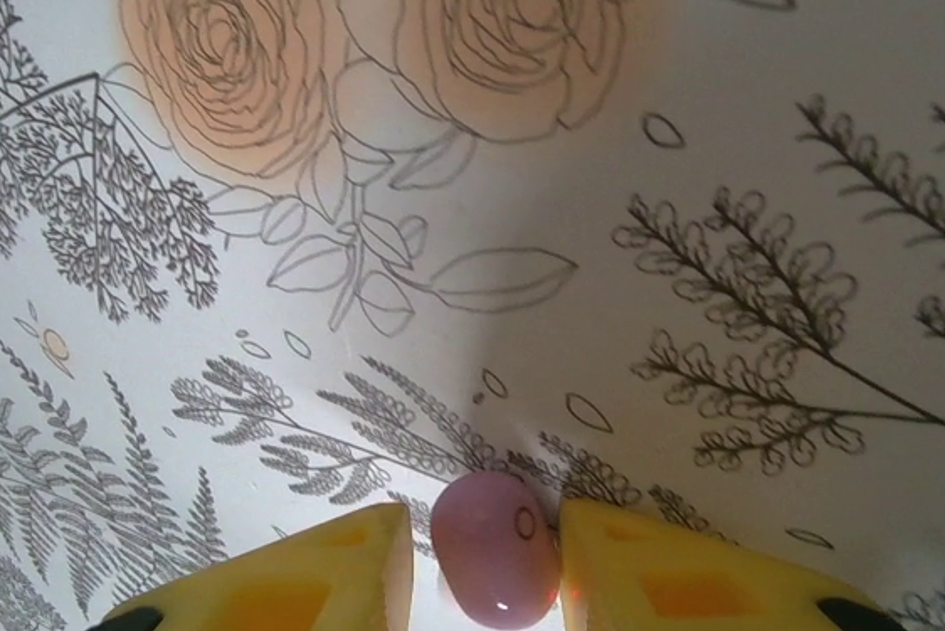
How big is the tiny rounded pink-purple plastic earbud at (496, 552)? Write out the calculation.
Real size ~ 2.3 cm
Edges: (465, 476), (527, 627)
Apparent size = sqrt((527 - 465)**2 + (627 - 476)**2) = 163 px
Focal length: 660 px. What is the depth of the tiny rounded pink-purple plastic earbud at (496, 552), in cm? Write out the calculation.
Distance = focal length * real size / apparent size = 660 * 2.3 / 163 = 9.3 cm
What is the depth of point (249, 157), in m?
0.094
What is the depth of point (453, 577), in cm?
9.3
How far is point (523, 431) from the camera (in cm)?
9.1
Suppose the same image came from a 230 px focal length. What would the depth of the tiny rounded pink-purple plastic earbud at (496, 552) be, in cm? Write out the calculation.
Distance = focal length * real size / apparent size = 230 * 2.3 / 163 = 3.2 cm
